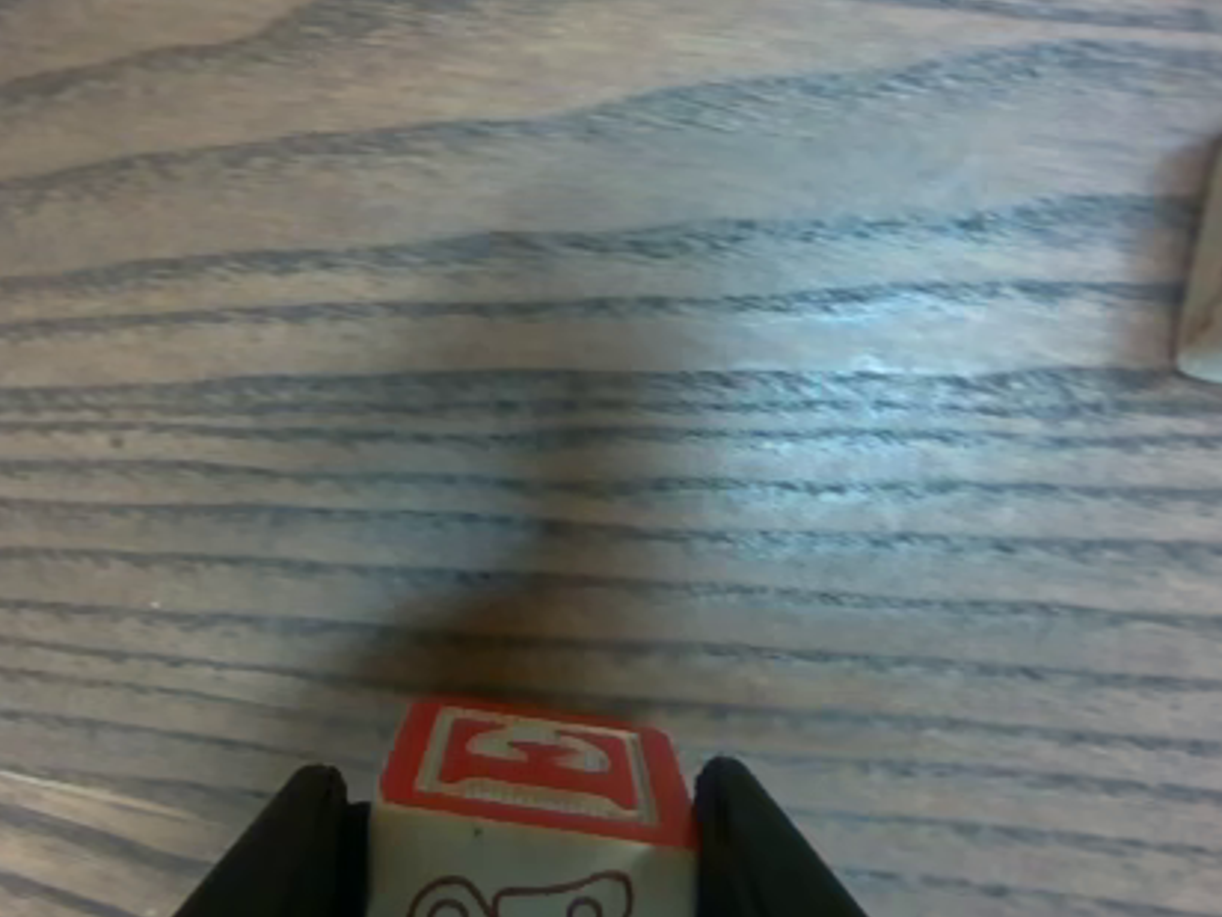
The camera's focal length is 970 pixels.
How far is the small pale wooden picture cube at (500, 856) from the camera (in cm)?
8.2
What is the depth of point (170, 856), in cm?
13.4
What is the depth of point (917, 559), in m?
0.121
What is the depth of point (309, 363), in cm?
13.1
